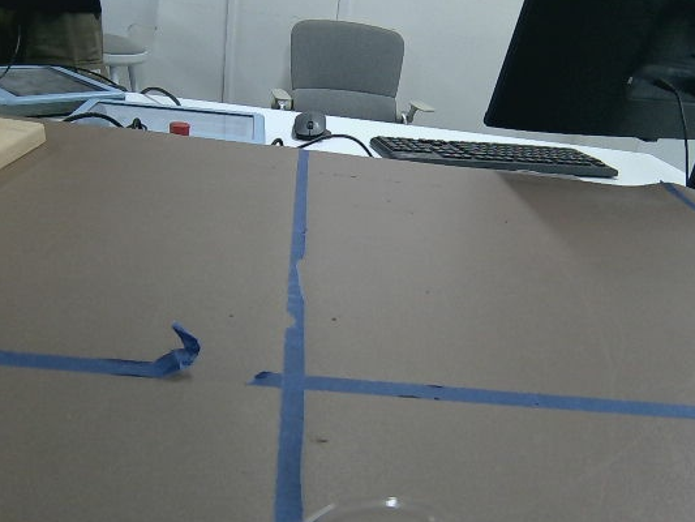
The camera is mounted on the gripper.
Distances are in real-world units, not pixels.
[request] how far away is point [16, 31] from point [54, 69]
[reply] 39.2 cm.
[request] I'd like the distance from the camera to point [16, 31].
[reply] 144.9 cm.
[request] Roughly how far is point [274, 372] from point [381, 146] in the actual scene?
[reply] 82.5 cm.
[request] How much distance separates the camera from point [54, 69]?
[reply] 118.3 cm.
